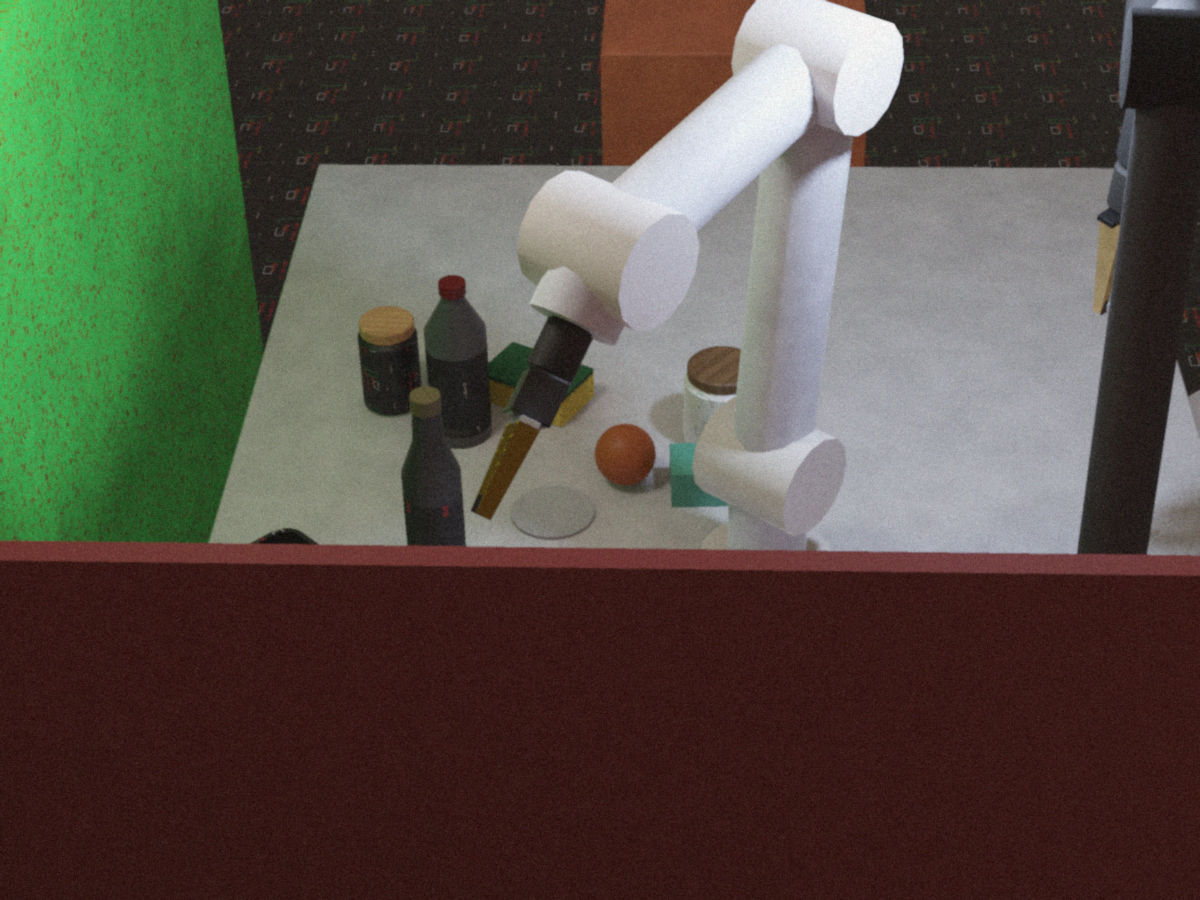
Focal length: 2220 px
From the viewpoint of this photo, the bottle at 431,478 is 2.19 m away.
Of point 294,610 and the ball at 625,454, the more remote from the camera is the ball at 625,454.
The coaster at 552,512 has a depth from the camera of 2.38 m.
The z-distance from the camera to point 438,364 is 2.42 m.
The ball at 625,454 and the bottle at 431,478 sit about 0.27 m from each other.
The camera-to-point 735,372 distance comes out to 2.41 m.
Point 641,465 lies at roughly 2.38 m from the camera.
